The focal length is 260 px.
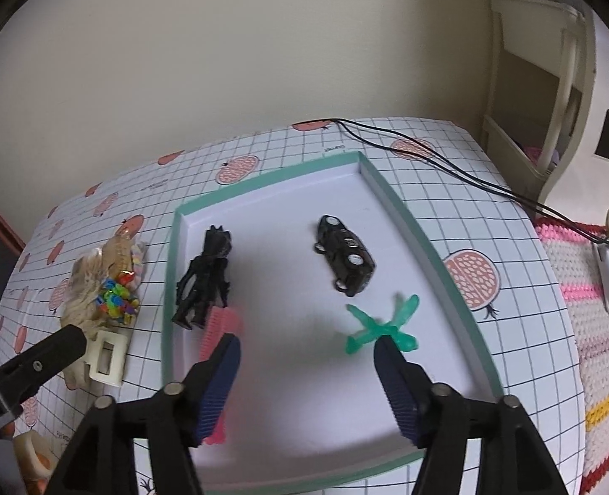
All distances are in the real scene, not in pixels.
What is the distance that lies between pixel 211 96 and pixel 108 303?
0.408 metres

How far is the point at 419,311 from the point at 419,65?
1.418ft

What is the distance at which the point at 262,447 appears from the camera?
0.467 ft

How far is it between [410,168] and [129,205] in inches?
18.15

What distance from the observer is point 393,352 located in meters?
0.089

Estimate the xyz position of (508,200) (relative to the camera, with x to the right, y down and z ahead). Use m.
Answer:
(0.254, -0.065, 0.246)

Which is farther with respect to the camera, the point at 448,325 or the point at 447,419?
the point at 448,325

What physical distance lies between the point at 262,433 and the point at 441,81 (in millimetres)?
576

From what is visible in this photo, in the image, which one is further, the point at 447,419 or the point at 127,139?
the point at 127,139

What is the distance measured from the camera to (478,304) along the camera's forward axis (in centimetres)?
18.2

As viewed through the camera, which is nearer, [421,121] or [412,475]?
[412,475]

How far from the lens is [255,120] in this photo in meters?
0.459

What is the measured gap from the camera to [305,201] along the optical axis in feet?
0.945

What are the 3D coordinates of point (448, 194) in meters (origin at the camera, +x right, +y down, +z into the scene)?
(0.168, -0.065, 0.266)

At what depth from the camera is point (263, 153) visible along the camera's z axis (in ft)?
1.263

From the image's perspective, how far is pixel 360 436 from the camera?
5.44 inches

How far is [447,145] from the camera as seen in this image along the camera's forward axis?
33.0 centimetres

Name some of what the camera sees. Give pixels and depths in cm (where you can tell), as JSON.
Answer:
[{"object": "cream clip", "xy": [107, 358], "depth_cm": 17.7}, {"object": "teal-rimmed white tray", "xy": [405, 226], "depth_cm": 22.8}, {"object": "pink hair roller", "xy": [218, 331]}, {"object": "black cable", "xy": [447, 163]}, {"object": "striped knitted cover", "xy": [586, 310]}, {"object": "black toy car", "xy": [345, 261], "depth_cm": 19.7}]
